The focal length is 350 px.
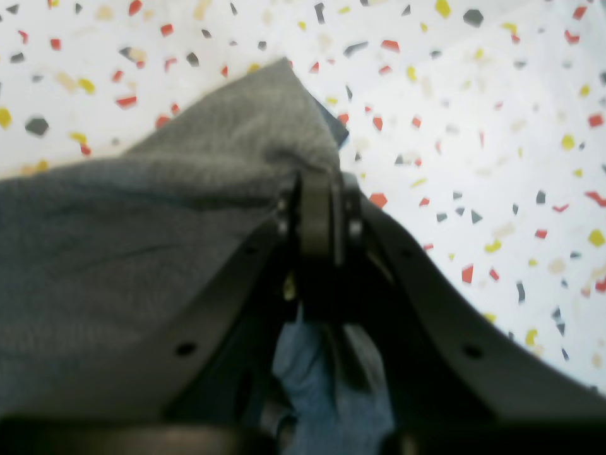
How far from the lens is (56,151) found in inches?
9.30

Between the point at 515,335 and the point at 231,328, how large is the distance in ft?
0.78

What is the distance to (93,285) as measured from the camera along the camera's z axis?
20.3cm

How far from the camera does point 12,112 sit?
237 millimetres

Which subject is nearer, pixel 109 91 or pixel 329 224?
pixel 329 224

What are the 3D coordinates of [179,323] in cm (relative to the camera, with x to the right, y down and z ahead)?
(-2.3, 1.8, 6.7)

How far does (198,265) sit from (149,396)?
15.1 cm

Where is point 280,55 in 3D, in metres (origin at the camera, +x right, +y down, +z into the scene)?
(-0.015, -0.117, 0.238)

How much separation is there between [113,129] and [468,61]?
247 millimetres

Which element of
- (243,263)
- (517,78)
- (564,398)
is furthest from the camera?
(517,78)

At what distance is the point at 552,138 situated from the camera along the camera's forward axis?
234 mm

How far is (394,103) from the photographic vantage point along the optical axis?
23.6 centimetres

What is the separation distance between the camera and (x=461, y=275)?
0.760 feet

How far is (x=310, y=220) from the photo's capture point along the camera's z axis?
0.10 meters

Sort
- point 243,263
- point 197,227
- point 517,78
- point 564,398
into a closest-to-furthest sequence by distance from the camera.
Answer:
1. point 564,398
2. point 243,263
3. point 197,227
4. point 517,78

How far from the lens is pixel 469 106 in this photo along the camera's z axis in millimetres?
235

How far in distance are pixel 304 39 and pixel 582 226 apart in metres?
0.24

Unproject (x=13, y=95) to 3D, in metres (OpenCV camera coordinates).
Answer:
(-0.188, -0.086, 0.237)

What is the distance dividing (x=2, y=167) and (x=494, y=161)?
328mm

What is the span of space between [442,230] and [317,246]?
0.17 m

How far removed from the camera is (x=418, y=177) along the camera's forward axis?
0.769ft

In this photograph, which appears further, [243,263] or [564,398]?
[243,263]

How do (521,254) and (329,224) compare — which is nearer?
(329,224)
